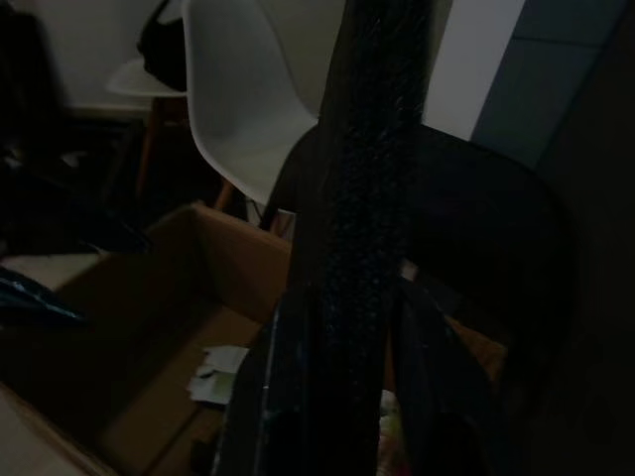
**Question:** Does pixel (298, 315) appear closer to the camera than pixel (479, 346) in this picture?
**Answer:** Yes.

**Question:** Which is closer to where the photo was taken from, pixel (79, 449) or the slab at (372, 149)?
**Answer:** The slab at (372, 149).

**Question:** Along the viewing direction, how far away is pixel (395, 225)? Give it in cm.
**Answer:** 8.0 centimetres.

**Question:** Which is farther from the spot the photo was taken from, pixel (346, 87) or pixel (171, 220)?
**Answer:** Pixel (171, 220).

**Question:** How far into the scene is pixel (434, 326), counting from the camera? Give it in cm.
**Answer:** 8.1 centimetres.

